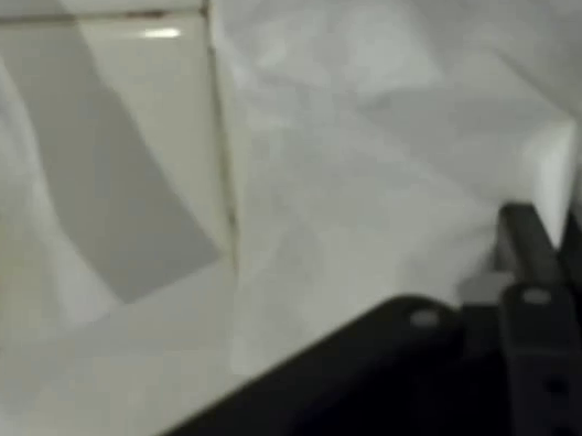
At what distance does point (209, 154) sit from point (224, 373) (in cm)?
5.3

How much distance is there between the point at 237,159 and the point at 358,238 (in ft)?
0.103

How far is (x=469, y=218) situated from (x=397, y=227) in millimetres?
15

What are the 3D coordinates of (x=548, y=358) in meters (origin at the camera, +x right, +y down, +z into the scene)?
(0.033, 0.018, 0.101)

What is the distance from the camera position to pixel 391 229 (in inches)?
6.58

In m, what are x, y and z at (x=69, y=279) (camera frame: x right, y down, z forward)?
(-0.042, 0.011, 0.163)

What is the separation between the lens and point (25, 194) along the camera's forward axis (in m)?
0.165

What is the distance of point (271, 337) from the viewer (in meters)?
0.184

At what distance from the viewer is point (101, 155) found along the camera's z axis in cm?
18.1

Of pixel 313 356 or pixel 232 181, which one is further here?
pixel 232 181

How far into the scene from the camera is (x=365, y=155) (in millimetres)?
162

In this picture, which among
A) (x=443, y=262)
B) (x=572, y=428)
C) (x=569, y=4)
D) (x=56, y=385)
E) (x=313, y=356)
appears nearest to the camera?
(x=572, y=428)

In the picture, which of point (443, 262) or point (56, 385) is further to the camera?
point (56, 385)

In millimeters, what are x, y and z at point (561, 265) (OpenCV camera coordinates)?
(47, 8, 137)

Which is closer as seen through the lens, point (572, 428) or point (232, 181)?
point (572, 428)

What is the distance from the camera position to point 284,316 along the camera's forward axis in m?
0.181

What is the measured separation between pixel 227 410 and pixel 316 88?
0.075 meters

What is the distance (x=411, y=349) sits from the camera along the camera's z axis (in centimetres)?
11.2

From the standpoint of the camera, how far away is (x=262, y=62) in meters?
0.159

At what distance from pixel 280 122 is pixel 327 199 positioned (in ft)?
0.063

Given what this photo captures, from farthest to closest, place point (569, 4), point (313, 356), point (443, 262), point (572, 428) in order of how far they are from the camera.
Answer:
point (443, 262) > point (569, 4) > point (313, 356) > point (572, 428)

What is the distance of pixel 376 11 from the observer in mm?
152
